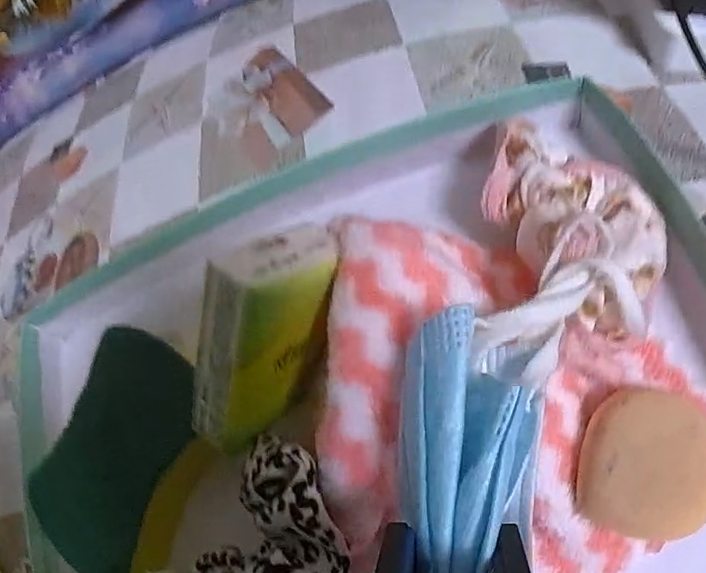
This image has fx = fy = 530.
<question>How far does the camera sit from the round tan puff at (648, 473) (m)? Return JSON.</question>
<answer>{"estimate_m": 0.132}</answer>
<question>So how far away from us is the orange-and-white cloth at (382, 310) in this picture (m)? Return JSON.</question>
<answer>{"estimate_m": 0.147}</answer>
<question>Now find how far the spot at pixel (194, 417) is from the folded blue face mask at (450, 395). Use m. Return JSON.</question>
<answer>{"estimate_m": 0.092}</answer>
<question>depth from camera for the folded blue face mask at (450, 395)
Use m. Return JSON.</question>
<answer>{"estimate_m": 0.113}</answer>
